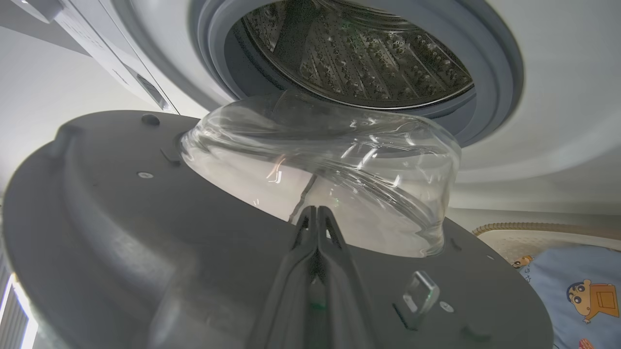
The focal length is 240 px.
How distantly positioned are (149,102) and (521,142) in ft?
1.758

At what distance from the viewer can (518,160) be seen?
0.249 m

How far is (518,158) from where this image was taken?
0.244m

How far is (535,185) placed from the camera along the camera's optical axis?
0.281 meters

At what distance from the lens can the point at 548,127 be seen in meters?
0.173

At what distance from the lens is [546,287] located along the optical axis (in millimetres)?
308

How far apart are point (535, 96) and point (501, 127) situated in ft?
0.187

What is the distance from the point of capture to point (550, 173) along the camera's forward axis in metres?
0.240

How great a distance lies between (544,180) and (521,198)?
78 mm

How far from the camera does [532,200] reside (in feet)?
1.041

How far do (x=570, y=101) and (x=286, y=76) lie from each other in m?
0.325

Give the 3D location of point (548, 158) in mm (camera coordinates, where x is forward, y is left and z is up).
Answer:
(216, -227, 15)

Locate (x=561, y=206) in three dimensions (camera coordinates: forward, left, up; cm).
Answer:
(30.0, -33.4, -4.3)

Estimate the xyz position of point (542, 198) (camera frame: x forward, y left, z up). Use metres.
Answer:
(0.302, -0.308, -0.033)

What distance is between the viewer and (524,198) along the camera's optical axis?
32.4cm

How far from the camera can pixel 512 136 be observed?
0.679ft
